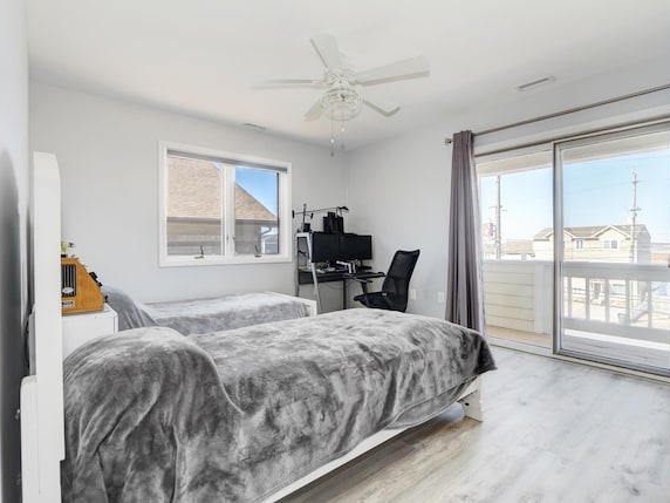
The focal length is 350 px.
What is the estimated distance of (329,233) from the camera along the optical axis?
4697mm

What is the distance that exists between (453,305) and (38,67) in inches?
166

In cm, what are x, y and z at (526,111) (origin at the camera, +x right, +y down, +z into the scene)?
(188, -136, 339)

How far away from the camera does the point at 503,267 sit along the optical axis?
4.24 meters

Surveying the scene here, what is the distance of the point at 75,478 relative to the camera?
945 mm

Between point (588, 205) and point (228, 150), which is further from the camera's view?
point (228, 150)

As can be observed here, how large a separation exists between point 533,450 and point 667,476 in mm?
550

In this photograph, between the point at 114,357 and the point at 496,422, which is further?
the point at 496,422

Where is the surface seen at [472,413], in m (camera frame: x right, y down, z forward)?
(0.86, 1.01, 2.18)

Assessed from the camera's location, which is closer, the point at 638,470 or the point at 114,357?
the point at 114,357

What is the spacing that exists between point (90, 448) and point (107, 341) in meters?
0.38

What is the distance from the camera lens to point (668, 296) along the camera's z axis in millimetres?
2714

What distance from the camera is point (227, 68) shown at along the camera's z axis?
286 cm

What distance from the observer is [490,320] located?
4443 mm

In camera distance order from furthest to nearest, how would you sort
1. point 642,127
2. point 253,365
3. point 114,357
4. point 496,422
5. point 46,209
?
point 642,127 > point 496,422 > point 253,365 > point 114,357 > point 46,209

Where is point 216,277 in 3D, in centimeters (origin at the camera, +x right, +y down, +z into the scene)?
(-135, 29, 408)

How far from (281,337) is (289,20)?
1949mm

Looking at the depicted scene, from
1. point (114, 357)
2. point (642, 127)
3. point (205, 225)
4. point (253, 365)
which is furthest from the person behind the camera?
point (205, 225)

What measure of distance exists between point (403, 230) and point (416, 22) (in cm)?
264

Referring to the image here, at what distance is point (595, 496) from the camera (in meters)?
1.47

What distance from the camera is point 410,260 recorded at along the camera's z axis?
3856 mm

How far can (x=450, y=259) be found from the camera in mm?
3793

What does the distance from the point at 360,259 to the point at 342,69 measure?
3.04 meters
